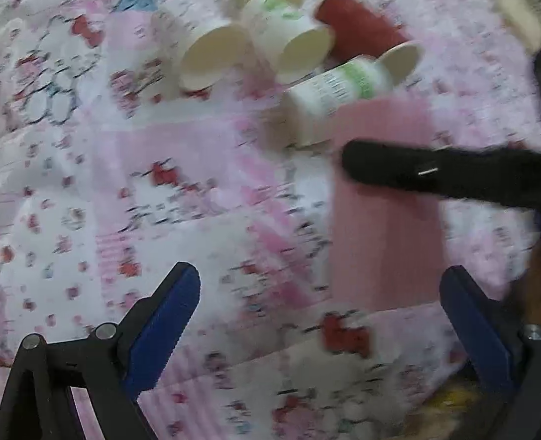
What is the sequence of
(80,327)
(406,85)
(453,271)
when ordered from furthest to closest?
(406,85)
(80,327)
(453,271)

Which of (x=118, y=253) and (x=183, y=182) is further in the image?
(x=183, y=182)

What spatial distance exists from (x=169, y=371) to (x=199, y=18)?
0.819ft

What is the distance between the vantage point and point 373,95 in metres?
0.232

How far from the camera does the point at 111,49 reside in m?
0.237

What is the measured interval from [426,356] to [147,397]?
225mm

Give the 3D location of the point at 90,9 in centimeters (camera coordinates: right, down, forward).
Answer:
(-20.8, -21.1, 23.0)

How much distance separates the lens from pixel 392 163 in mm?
109

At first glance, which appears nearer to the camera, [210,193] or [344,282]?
[344,282]

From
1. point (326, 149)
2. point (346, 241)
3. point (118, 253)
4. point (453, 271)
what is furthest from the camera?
point (326, 149)

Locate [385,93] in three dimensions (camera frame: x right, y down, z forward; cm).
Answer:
(9.7, -10.8, 23.4)

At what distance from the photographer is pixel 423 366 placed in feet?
0.745

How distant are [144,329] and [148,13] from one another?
0.322 meters

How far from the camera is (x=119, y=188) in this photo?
0.211 metres

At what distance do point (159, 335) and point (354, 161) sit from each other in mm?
97

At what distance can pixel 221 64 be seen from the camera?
9.60 inches

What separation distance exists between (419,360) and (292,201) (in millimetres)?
180

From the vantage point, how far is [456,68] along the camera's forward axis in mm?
374

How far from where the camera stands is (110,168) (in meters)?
0.212

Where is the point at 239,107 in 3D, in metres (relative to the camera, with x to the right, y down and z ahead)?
(-0.030, -0.100, 0.263)

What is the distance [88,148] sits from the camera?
20.6cm

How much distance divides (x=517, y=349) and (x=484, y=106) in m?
0.458

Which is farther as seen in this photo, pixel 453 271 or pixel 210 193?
pixel 210 193
